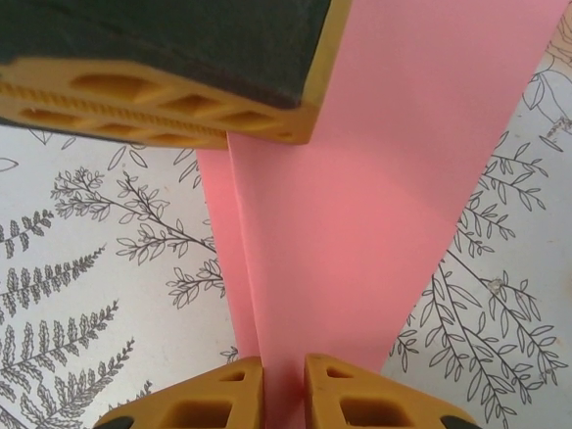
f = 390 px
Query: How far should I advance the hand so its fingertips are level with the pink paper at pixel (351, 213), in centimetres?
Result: 3.1
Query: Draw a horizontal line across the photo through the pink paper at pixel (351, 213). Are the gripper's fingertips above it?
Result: Nope
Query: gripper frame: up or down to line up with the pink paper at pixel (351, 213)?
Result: up
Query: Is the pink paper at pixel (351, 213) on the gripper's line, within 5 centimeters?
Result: Yep
